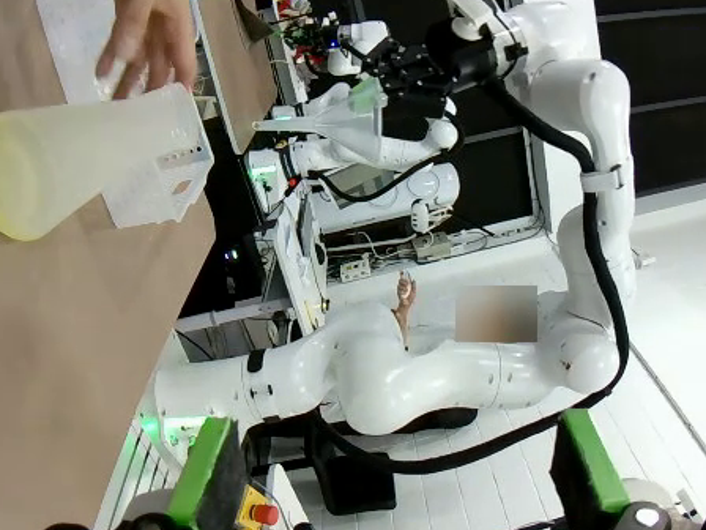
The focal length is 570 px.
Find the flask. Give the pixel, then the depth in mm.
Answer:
(90, 163), 370 mm

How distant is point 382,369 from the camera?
0.776 metres

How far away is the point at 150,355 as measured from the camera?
0.598m

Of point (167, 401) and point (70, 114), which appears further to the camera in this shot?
point (167, 401)

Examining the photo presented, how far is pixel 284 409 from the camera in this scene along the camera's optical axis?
0.844 m

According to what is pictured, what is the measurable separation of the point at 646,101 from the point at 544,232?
1.538 metres

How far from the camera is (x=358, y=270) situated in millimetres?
5180

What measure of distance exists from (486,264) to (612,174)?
166.54 inches

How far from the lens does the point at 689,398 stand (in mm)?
2839

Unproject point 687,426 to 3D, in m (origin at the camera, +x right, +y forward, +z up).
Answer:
(1.800, 2.636, -0.884)

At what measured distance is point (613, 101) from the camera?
2.048ft

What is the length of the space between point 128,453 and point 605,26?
15.612 ft

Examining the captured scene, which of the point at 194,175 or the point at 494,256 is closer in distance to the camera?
the point at 194,175

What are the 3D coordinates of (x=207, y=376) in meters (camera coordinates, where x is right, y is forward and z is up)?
(-0.226, 0.851, -0.170)

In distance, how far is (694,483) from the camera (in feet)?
7.730

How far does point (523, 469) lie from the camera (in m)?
2.819

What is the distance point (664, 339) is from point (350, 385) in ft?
10.683

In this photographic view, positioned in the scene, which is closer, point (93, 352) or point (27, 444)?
point (27, 444)
